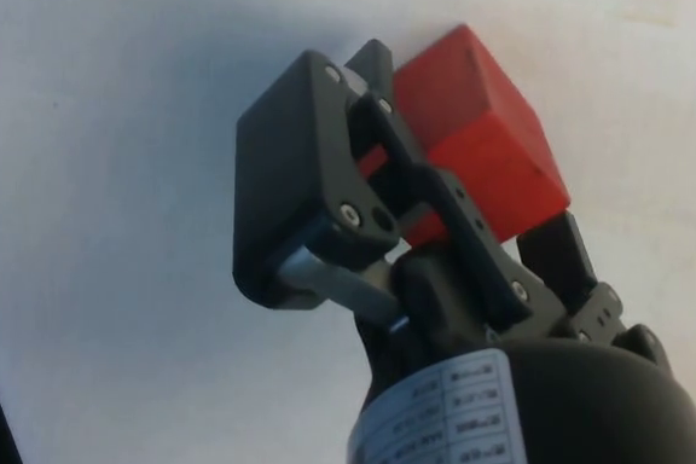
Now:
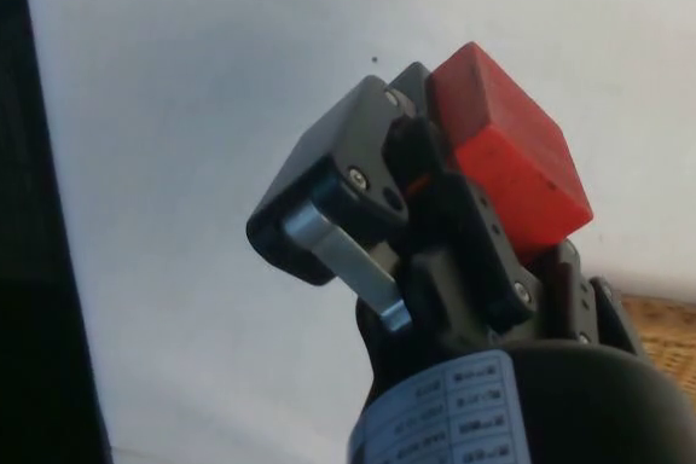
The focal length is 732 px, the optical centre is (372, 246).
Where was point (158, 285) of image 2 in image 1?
[104, 437]
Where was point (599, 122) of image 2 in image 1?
[670, 259]
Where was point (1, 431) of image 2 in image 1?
out of view
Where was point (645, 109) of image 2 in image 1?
out of view
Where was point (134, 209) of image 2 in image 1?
[65, 360]
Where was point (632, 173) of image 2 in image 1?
out of view
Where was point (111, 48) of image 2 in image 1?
[15, 184]
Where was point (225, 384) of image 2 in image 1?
out of view
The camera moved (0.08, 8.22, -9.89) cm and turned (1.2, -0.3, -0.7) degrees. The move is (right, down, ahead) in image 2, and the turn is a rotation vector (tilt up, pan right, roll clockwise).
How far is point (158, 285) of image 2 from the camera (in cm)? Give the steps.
Same point in image 1: (104, 437)
Lens distortion: small
With the camera's turn undone = (104, 437) rotated by (-1.2, 0.3, 0.7) degrees = (104, 450)
Shift in y = 450 - 285 = 165 px
Pixels from centre = 450 - 246 = 204 px
Depth = (focal length · move down - pixels from centre · move ahead) / shift = (732 · 8.22 - 204 · (-9.89)) / 165 = (6017.04 - (-2017.56)) / 165 = 8034.6 / 165 = 48.7 cm
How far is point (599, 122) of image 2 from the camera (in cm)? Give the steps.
Same point in image 1: (670, 259)
Lens distortion: small
With the camera's turn undone = (670, 259) rotated by (-1.2, 0.3, 0.7) degrees = (674, 278)
Shift in y = 278 - 122 = 156 px
Pixels from centre = 278 - 246 = 32 px
Depth = (focal length · move down - pixels from centre · move ahead) / shift = (732 · 8.22 - 32 · (-9.89)) / 156 = (6017.04 - (-316.48)) / 156 = 6333.52 / 156 = 40.6 cm
